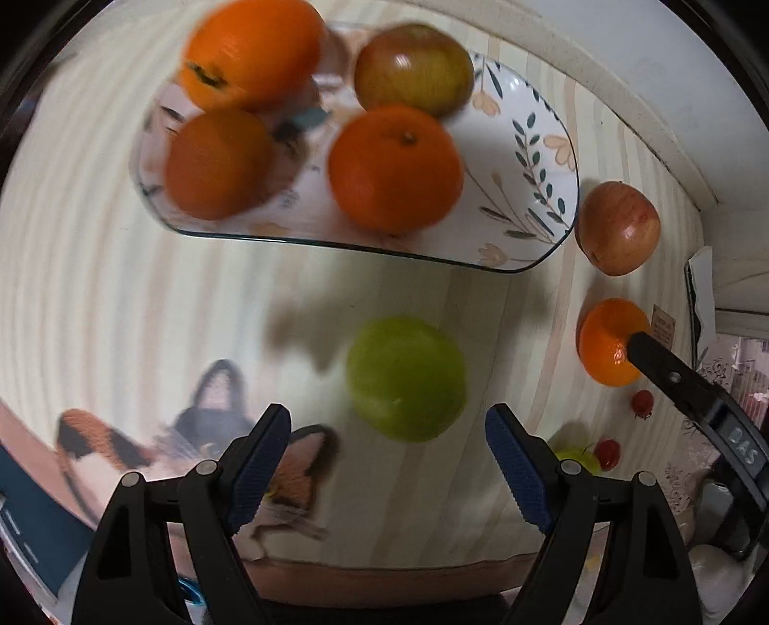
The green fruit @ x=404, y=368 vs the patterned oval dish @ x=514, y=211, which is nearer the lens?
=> The green fruit
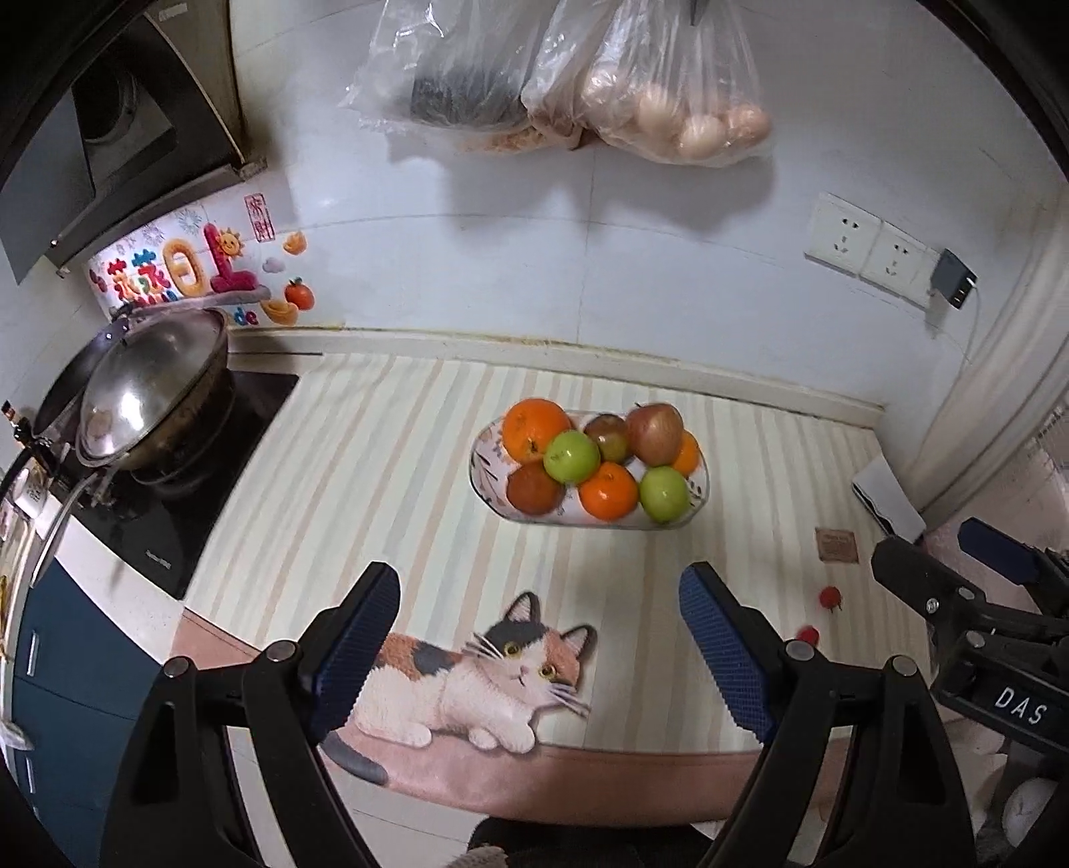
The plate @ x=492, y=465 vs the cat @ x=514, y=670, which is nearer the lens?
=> The cat
